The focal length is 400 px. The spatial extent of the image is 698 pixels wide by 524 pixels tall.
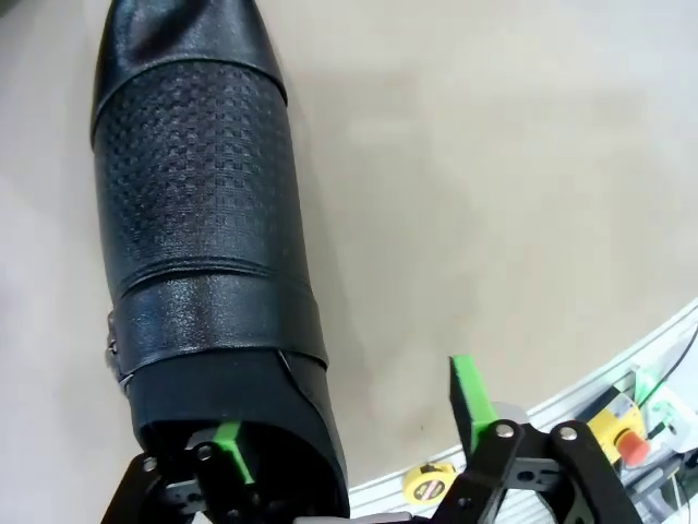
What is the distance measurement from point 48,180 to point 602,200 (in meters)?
0.306

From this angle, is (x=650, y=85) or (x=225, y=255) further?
(x=650, y=85)

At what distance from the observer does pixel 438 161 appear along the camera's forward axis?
18.2 cm

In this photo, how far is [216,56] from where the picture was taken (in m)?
0.121

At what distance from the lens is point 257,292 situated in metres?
0.115

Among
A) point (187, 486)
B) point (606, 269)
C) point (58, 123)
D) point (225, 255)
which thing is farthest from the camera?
point (606, 269)

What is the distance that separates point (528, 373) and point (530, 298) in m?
0.054

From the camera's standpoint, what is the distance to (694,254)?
22.8 cm

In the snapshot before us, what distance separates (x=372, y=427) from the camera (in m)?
0.226

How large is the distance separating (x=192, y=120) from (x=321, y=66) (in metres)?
0.072

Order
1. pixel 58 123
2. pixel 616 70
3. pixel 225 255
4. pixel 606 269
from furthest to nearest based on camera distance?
pixel 606 269 > pixel 616 70 > pixel 58 123 > pixel 225 255

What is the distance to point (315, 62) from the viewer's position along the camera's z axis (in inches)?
6.30

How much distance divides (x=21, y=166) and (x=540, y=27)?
28.2 cm

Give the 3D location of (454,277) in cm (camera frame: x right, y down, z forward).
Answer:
(5.4, 0.5, 20.2)

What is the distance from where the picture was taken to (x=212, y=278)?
110 mm

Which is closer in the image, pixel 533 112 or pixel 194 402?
pixel 194 402

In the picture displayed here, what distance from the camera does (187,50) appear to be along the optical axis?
115mm

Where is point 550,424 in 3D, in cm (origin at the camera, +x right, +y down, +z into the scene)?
(25.5, 20.0, 43.7)

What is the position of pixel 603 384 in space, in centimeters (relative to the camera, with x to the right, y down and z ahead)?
(33.2, 15.4, 43.3)

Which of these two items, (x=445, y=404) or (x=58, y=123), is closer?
(x=58, y=123)

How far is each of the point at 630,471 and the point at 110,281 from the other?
2.478ft

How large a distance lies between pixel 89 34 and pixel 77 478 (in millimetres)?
291

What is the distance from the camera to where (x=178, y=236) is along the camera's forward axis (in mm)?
111
